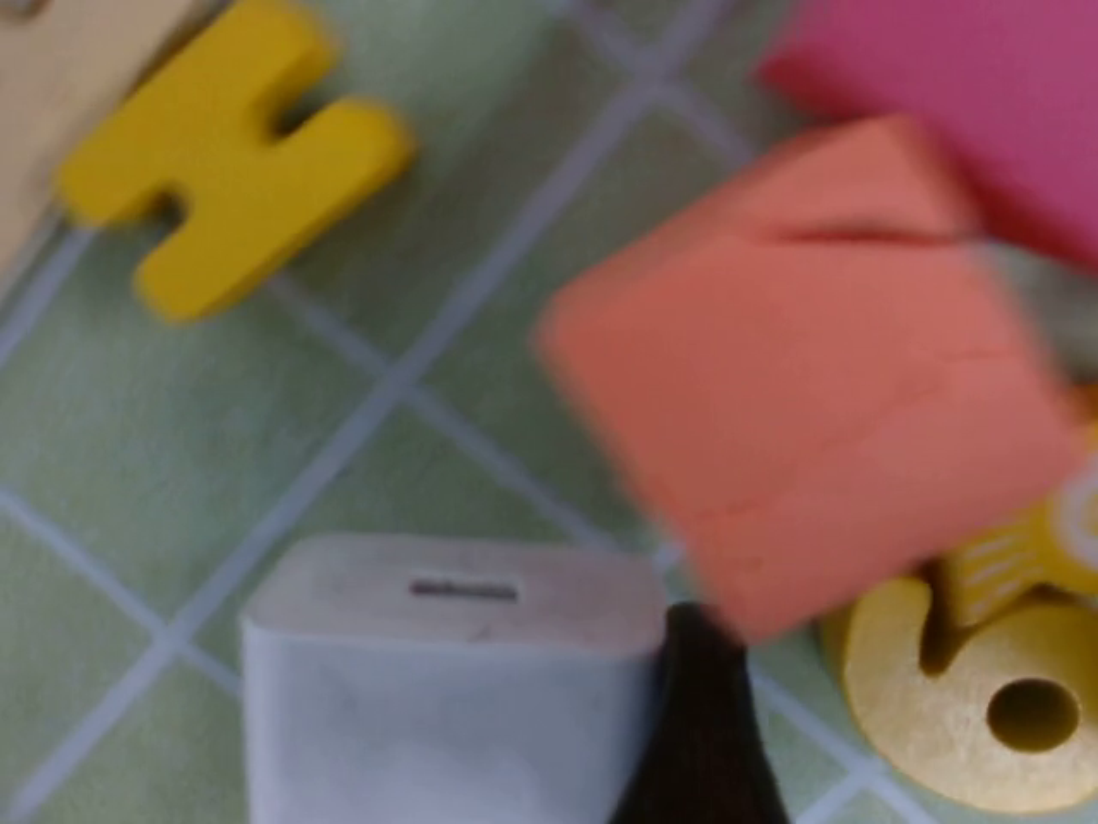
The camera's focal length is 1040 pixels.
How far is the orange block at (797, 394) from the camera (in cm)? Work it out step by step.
Actual size ~ 3.5 cm
Edges: (639, 498), (987, 271)
Size in the image = sqrt((987 - 639)**2 + (498 - 271)**2) = 415 px
Depth = focal length * actual size / size in the image = 1040 * 3.5 / 415 = 8.8 cm
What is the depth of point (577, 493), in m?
0.130
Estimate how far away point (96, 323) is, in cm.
13.3
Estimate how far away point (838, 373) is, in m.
0.090
